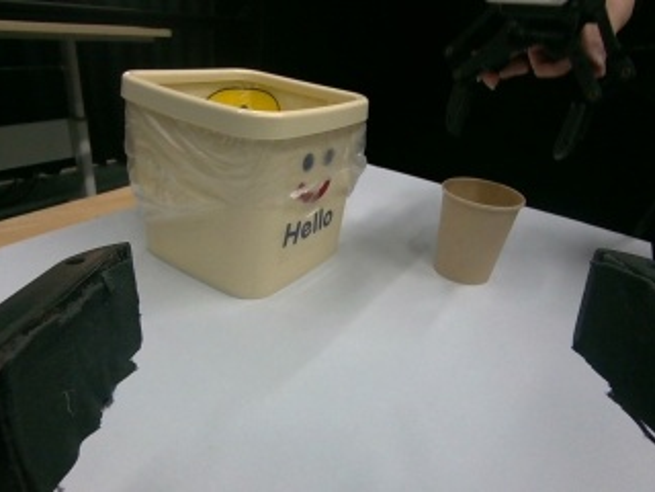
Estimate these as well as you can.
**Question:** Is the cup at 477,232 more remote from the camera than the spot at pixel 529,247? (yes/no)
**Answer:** No

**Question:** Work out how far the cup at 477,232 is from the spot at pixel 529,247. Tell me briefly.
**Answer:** About 16.0 centimetres, straight-line.

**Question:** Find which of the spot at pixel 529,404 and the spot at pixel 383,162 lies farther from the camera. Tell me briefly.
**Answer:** The spot at pixel 383,162.

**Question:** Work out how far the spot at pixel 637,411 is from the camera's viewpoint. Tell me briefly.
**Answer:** Depth: 7.5 centimetres.

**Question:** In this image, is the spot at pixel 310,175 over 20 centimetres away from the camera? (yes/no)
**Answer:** Yes

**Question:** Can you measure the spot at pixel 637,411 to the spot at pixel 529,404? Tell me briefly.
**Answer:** About 23.4 centimetres.

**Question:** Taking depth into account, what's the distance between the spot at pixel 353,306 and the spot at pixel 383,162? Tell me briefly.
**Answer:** Roughly 49.7 centimetres.

